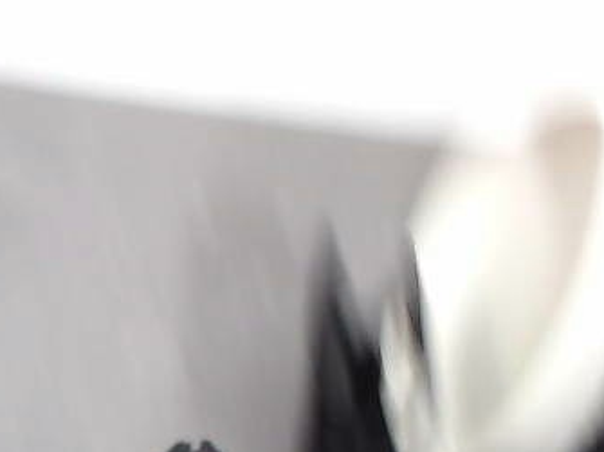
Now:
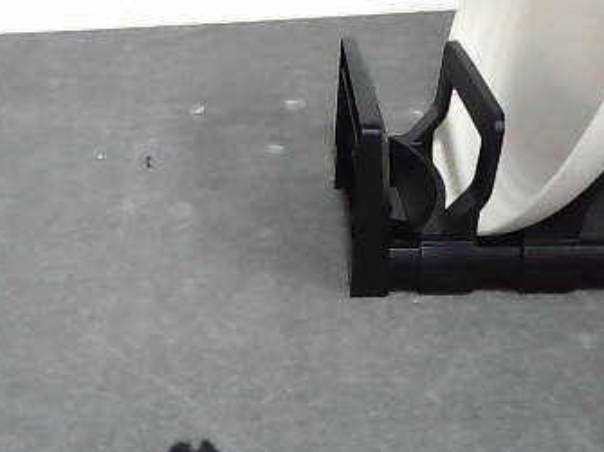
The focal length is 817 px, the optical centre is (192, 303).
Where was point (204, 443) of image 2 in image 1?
on the gripper
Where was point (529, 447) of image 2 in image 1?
out of view
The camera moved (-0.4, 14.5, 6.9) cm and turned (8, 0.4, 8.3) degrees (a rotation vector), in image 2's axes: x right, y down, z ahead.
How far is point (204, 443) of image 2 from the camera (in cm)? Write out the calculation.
Match in image 1: it moves with the camera, so can't triangulate
Estimated depth ≈ 28.4 cm
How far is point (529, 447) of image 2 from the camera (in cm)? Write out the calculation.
Match in image 1: out of view, so can't triangulate
Estimated depth ≈ 28.0 cm
